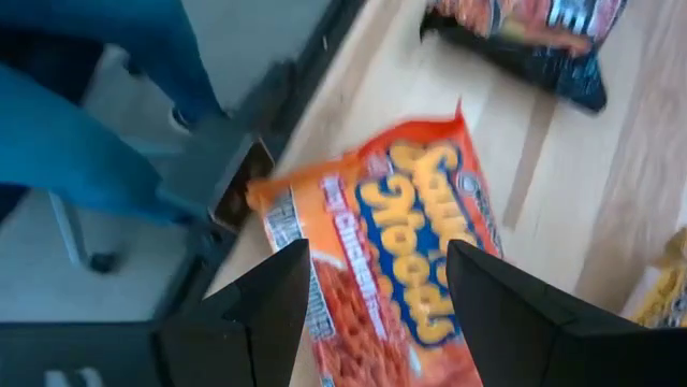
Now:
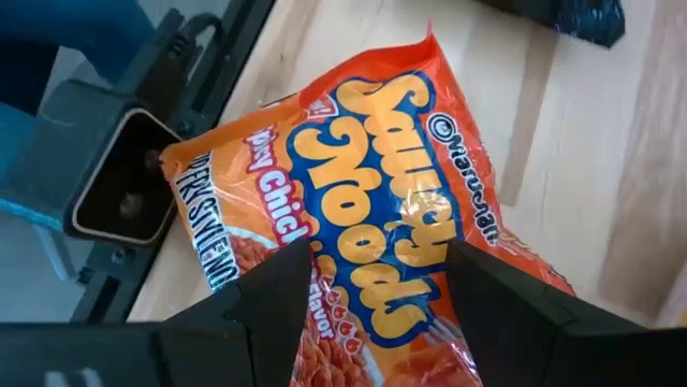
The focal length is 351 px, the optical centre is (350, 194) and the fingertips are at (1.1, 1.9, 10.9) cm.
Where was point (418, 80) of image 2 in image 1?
[450, 148]
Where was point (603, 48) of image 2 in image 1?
[591, 112]
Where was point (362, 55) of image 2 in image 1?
[407, 124]
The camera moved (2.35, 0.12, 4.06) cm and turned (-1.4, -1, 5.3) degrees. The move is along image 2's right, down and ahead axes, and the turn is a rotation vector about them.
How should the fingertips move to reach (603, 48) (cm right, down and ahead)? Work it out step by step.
Match in image 1: (591, 112)
Lens distortion: small
With the camera's turn undone = (591, 112) rotated by (1.4, 1, -5.3) degrees = (593, 79)
Disparity in y = 79 − 48 = 31 px
Pixels from centre = 79 − 194 = -115 px
Depth = (focal length × move down − pixels from centre × move ahead) / disparity = (351 × 0.12 − (-115) × 4.06) / 31 = (42.12 − (-466.9)) / 31 = 509.02 / 31 = 16.4 cm
Right of the camera ≈ 12.0 cm
Down from the camera ≈ -6.9 cm
From the fingertips = (right, down, depth) − fingertips = (12.0, -6.9, 16.4) − (1.1, 1.9, 10.9) = (10.9, -8.8, 5.5) cm
Would the fingertips close on that exact spot? no
